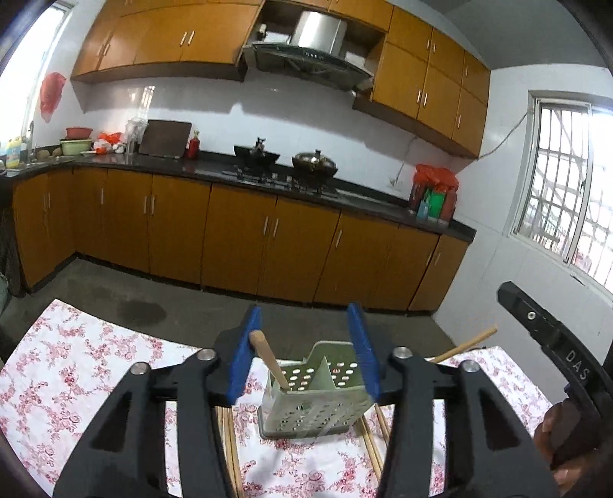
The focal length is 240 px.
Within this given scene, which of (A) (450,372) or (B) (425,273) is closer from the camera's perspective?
(A) (450,372)

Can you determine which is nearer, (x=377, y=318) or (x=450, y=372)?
(x=450, y=372)

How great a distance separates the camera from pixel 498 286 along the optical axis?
1243mm

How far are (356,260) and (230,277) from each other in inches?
31.57

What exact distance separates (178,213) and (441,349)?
1.989 m

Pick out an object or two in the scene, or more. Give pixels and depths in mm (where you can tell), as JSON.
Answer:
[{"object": "pale green perforated utensil holder", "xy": [314, 406], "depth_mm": 199}, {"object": "kitchen counter", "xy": [214, 173], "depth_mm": 1240}, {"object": "floral tablecloth", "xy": [77, 383]}]

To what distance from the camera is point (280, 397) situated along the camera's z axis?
0.592 ft

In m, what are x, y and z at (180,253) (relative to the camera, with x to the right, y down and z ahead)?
(-0.763, 0.029, 1.301)

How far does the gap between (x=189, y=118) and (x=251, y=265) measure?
124.6cm

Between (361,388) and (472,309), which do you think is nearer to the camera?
(361,388)

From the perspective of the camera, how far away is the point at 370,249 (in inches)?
57.85

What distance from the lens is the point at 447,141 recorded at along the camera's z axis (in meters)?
1.528

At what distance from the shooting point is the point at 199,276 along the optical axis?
137.8 cm

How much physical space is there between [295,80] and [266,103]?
298mm

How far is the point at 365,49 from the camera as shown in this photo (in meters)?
1.397

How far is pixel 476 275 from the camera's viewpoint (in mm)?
1475

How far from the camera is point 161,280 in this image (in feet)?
4.564

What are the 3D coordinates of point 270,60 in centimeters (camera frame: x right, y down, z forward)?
(-23.3, -125.0, 119.1)
